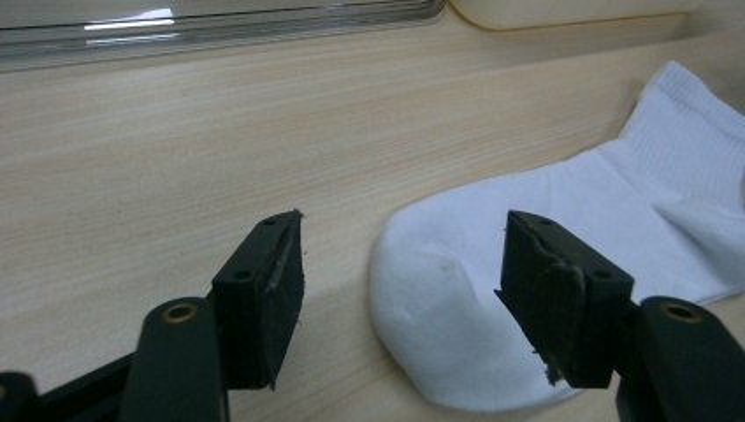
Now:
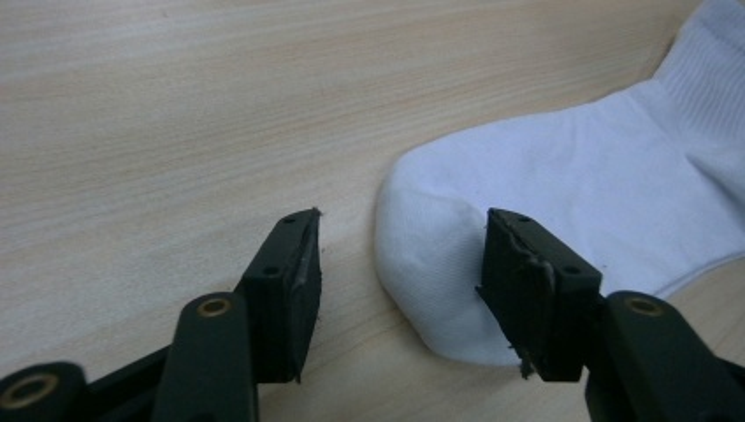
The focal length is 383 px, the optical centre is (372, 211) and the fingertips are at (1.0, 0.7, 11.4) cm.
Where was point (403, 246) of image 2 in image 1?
[394, 301]
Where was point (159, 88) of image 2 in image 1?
[177, 158]
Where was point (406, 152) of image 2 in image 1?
[397, 210]
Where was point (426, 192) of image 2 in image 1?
[415, 249]
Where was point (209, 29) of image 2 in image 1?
[223, 105]
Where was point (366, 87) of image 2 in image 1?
[360, 152]
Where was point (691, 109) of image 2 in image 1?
[655, 165]
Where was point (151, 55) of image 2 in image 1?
[172, 129]
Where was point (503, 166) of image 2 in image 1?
[485, 220]
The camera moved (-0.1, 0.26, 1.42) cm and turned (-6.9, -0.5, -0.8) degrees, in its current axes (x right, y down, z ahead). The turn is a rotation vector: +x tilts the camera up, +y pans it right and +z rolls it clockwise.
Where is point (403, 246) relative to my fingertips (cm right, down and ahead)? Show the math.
Match in image 1: (394, 301)
Lens distortion: small
With the camera's turn undone = (394, 301) rotated by (6.9, 0.5, 0.8) degrees = (396, 254)
Disparity in y = 254 - 246 = 8 px, too small to triangulate
Estimated depth ≈ 11.7 cm
Right of the camera = (x - centre x) × depth / focal length = (403 - 372) × 11.7 / 383 = 0.9 cm
Down from the camera = (y - centre y) × depth / focal length = (246 - 211) × 11.7 / 383 = 1.1 cm
From the fingertips = (right, down, depth) - fingertips = (0.9, 1.1, 11.7) - (1.0, 0.7, 11.4) = (-0.1, 0.4, 0.3) cm
Is that point where the fingertips would close? yes
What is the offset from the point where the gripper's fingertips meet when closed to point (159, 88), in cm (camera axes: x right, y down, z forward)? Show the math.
Match in image 1: (177, 158)
Lens distortion: small
With the camera's turn undone = (177, 158) rotated by (6.9, 0.5, 0.8) degrees = (178, 108)
Disparity in y = 108 - 88 = 20 px
Pixels from centre = 108 - 211 = -103 px
Depth = (focal length × move down - pixels from centre × move ahead) / disparity = (383 × 0.26 - (-103) × 1.42) / 20 = (99.58 - (-146.26)) / 20 = 245.84 / 20 = 12.3 cm
Right of the camera = (x - centre x) × depth / focal length = (159 - 372) × 12.3 / 383 = -6.8 cm
Down from the camera = (y - centre y) × depth / focal length = (88 - 211) × 12.3 / 383 = -4.0 cm
From the fingertips = (right, down, depth) - fingertips = (-6.8, -4.0, 12.3) - (1.0, 0.7, 11.4) = (-7.8, -4.7, 0.9) cm
Is that point where the fingertips would close? no
